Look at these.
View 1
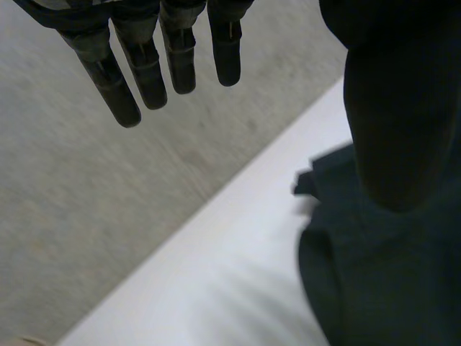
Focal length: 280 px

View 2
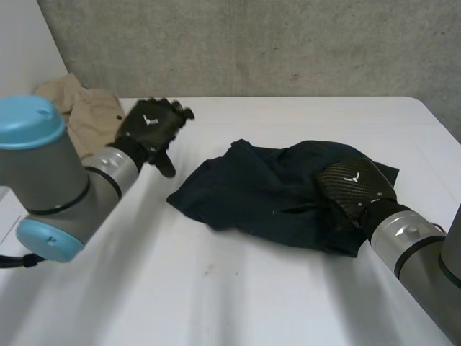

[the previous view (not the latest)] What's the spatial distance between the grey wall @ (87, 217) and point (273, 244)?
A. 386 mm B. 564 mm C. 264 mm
A.
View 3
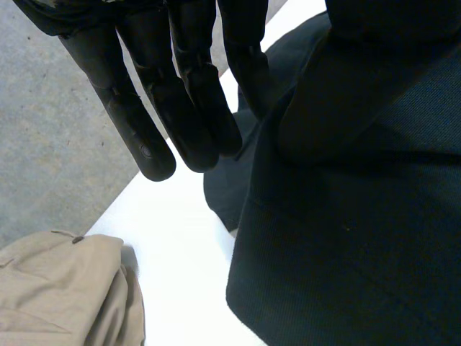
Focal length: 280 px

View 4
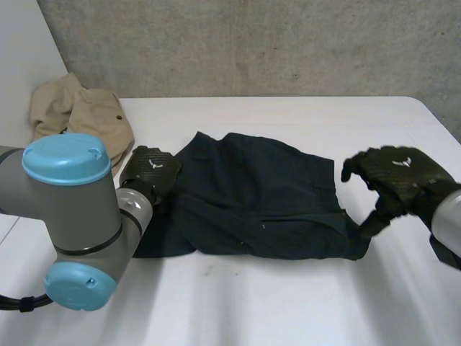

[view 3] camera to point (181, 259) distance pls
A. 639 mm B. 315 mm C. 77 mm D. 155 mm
B.
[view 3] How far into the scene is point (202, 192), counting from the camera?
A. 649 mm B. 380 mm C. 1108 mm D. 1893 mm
B.
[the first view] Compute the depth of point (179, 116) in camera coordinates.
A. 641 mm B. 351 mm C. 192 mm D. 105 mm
A.
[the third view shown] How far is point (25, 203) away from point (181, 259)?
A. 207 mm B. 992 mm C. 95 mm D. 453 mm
D.
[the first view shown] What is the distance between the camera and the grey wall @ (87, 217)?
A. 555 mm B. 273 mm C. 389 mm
A.
